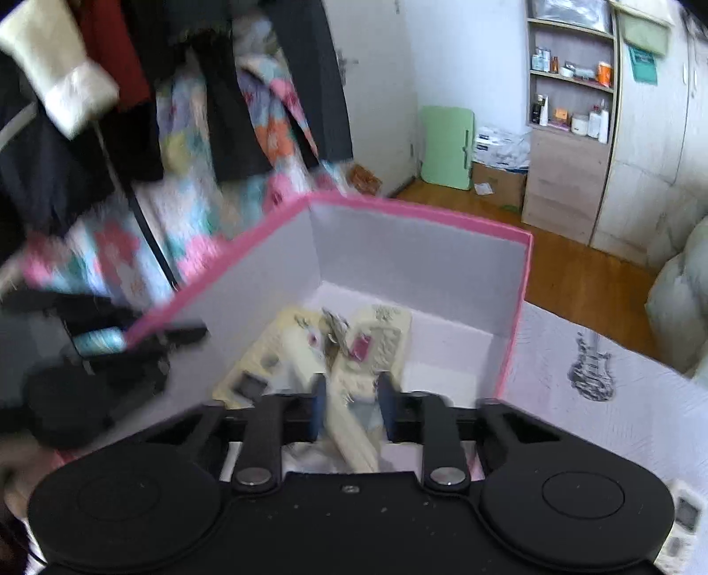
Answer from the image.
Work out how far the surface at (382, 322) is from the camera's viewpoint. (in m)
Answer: 0.283 m.
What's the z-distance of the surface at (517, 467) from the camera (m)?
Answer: About 0.055 m from the camera.
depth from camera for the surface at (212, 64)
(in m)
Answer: I'd say 0.647 m.
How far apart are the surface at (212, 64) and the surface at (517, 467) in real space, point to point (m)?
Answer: Looks like 0.995 m.
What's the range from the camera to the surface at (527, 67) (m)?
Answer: Close to 1.150 m.
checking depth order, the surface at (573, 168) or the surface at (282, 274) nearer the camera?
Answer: The closer one is the surface at (282, 274).
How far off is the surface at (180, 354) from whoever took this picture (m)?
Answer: Roughly 0.215 m.
